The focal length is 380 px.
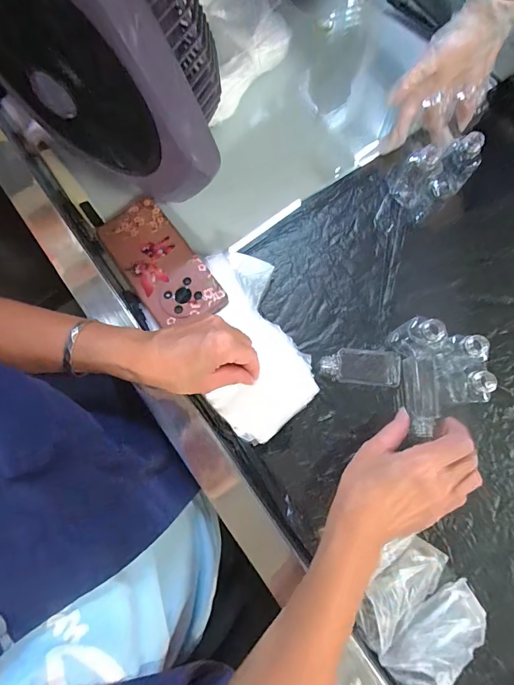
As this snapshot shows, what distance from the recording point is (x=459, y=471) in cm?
30.3

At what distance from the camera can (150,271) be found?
0.411m

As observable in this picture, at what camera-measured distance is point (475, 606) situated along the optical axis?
0.344 metres

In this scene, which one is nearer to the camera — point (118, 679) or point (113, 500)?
point (118, 679)

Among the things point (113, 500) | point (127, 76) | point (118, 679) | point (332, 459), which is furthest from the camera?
point (332, 459)

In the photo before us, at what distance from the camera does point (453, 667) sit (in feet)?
1.036

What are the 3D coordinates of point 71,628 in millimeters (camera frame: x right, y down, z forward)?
(-97, 150, 200)

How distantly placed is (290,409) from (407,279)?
0.645ft

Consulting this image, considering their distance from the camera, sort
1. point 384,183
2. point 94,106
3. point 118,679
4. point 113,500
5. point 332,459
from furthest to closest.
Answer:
point 384,183 → point 332,459 → point 94,106 → point 113,500 → point 118,679

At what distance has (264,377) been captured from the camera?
395 millimetres

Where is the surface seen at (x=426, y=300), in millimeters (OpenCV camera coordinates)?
(188, -46, 423)

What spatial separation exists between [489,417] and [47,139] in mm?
599

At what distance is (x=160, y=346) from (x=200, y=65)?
246 millimetres

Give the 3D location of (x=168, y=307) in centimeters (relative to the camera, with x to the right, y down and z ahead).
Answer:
(-9.2, -3.6, 39.9)

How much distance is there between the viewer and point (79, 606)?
0.679ft

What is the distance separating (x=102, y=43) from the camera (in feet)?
0.886

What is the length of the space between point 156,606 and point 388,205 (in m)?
0.449

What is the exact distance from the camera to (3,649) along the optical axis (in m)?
0.168

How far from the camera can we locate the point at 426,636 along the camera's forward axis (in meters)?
0.336

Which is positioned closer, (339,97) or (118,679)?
(118,679)

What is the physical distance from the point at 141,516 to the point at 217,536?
15.9 centimetres

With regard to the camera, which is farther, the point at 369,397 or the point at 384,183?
the point at 384,183

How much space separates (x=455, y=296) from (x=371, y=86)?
42.4 cm
